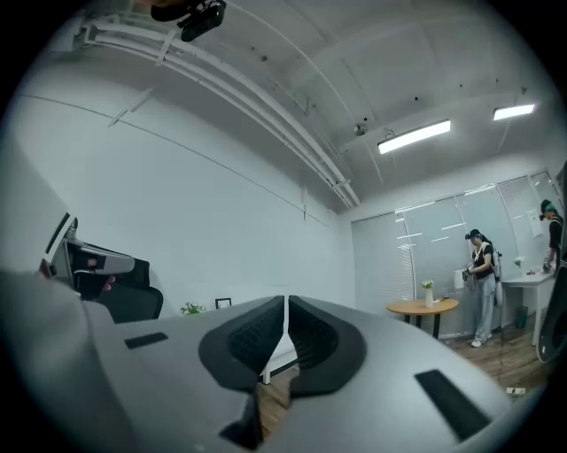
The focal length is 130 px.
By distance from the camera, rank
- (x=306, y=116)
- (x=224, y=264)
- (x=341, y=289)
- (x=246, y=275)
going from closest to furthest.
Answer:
(x=224, y=264) < (x=246, y=275) < (x=306, y=116) < (x=341, y=289)

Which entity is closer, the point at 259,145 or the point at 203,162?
the point at 203,162

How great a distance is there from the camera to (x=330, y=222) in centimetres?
272.5

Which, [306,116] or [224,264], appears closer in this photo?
[224,264]

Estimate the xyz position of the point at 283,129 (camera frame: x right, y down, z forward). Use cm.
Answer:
(-3.6, -118.7, 138.8)

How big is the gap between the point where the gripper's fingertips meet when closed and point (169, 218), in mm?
1125

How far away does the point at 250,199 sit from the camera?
140.4 cm

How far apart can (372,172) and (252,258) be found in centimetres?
333.6

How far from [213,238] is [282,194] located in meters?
1.092

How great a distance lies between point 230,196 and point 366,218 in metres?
2.670

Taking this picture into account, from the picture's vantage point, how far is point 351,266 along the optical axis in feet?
8.443

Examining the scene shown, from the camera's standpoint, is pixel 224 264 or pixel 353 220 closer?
pixel 224 264

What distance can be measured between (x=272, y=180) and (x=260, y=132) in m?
0.841

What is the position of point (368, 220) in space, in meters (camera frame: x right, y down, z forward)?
(1.782, -0.166, 2.606)

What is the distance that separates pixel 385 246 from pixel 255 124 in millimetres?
3143

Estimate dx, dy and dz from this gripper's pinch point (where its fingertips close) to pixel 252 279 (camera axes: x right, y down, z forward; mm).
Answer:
(-320, 435, 1111)

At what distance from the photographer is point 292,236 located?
1.771 meters

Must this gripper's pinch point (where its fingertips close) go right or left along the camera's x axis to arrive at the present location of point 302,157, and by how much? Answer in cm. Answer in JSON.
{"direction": "right", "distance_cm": 23.9}

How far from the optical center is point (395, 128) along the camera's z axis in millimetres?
1737

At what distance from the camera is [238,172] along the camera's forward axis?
1.356 m

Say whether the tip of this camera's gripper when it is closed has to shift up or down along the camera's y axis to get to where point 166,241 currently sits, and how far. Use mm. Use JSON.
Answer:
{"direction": "down", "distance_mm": 45}

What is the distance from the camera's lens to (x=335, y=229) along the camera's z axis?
284.7 centimetres

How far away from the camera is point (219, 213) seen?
1122mm

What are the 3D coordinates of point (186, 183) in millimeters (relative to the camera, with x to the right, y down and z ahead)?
(-838, -378, 942)

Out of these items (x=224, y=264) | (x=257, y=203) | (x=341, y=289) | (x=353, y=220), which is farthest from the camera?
(x=353, y=220)

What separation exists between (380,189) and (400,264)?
65.17 inches

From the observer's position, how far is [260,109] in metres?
1.157
